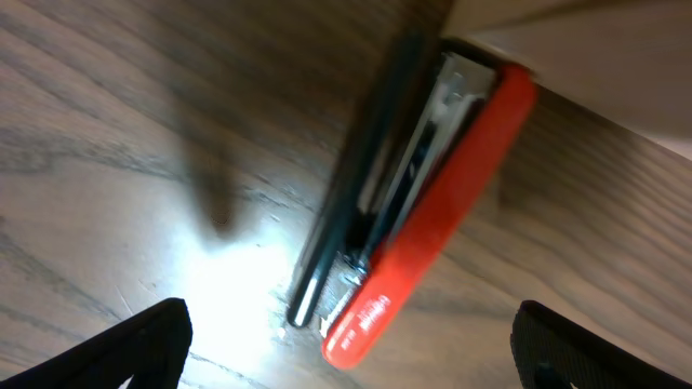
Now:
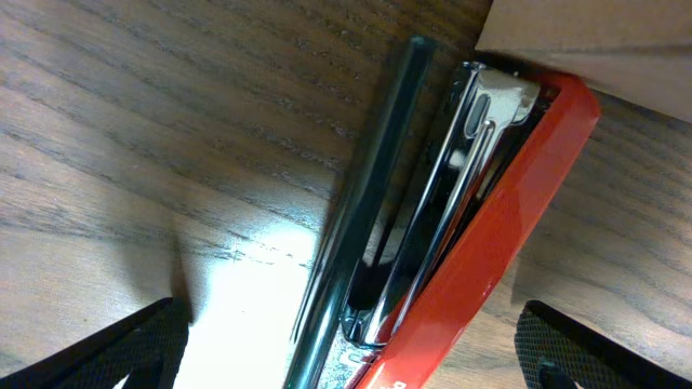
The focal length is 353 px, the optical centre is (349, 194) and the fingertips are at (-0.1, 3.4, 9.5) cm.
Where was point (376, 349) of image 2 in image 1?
[365, 271]
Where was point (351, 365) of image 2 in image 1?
[346, 284]
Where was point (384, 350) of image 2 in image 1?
[370, 273]
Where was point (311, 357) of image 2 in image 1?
[314, 277]
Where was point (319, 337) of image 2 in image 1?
[321, 262]
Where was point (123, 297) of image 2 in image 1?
[160, 227]
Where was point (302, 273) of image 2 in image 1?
[309, 215]
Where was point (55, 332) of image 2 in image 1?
[100, 254]
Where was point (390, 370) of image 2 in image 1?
[375, 286]
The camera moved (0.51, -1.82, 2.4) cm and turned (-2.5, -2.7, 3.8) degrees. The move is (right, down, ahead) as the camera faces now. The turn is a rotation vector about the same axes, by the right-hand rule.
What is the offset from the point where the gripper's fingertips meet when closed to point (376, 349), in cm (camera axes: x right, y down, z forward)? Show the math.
Match in image 1: (365, 271)
Lens distortion: small
Corrected for the turn = (365, 271) rotated by (2.5, 2.7, -3.8) degrees = (386, 253)
Shift in y = 253 - 349 = -96 px
Pixels from centre = 253 - 194 = 59 px
Depth = (focal length × move down - pixels from centre × move ahead) / shift = (353 × (-1.82) - 59 × 2.4) / (-96) = (-642.46 - 141.6) / (-96) = -784.06 / (-96) = 8.2 cm
Right of the camera = (x - centre x) × depth / focal length = (376 - 349) × 8.2 / 353 = 0.6 cm
Down from the camera = (y - centre y) × depth / focal length = (349 - 194) × 8.2 / 353 = 3.6 cm
From the fingertips = (right, down, depth) - fingertips = (0.6, 3.6, 8.2) - (-0.1, 3.4, 9.5) = (0.7, 0.2, -1.3) cm
Would the fingertips close on that exact spot? yes
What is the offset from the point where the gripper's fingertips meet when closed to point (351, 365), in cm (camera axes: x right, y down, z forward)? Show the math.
Match in image 1: (346, 284)
Lens distortion: small
Corrected for the turn = (346, 284) rotated by (2.5, 2.7, -3.8) degrees = (368, 267)
Shift in y = 267 - 365 = -98 px
Pixels from centre = 267 - 194 = 73 px
Depth = (focal length × move down - pixels from centre × move ahead) / shift = (353 × (-1.82) - 73 × 2.4) / (-98) = (-642.46 - 175.2) / (-98) = -817.66 / (-98) = 8.3 cm
Right of the camera = (x - centre x) × depth / focal length = (351 - 349) × 8.3 / 353 = 0.0 cm
Down from the camera = (y - centre y) × depth / focal length = (365 - 194) × 8.3 / 353 = 4.0 cm
From the fingertips = (right, down, depth) - fingertips = (0.0, 4.0, 8.3) - (-0.1, 3.4, 9.5) = (0.1, 0.6, -1.2) cm
Would the fingertips close on that exact spot? yes
